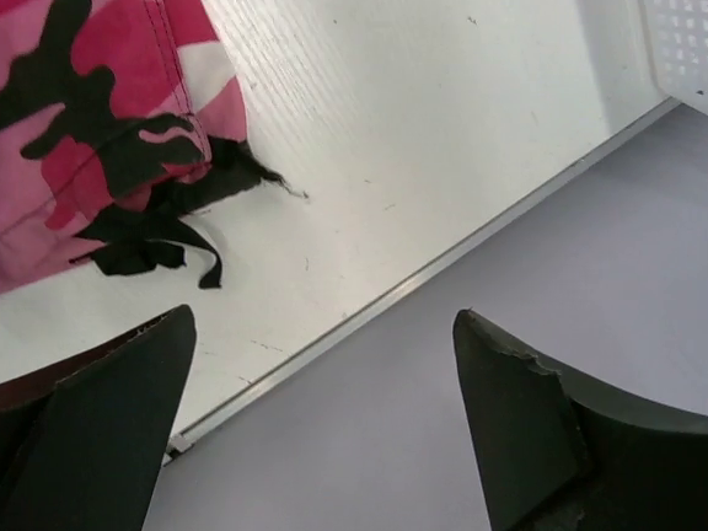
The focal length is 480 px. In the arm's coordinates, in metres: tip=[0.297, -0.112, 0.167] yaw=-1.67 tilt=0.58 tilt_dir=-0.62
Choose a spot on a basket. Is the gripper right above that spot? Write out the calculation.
Basket: pixel (693, 27)
Going straight down, the gripper lands at: (252, 198)
Gap right in the picture: about 0.251 m
Gap up in the picture: about 0.096 m
Picture right, in the arm's axes = (cos(yaw), sin(yaw)) = (cos(-1.67), sin(-1.67)) = (-0.099, -0.995)
Picture up, in the arm's axes = (-sin(yaw), cos(yaw)) = (0.995, -0.099)
Move = gap right * picture right + gap up * picture up = 0.251 * (-0.099, -0.995) + 0.096 * (0.995, -0.099) = (0.071, -0.259) m
New position = tip + move = (0.297, -0.112) + (0.071, -0.259) = (0.368, -0.371) m
Length of the move = sqrt(0.071^2 + (-0.259)^2) = 0.269 m
Lined up (within 0.02 m)? 0.269 >= 0.02, so no
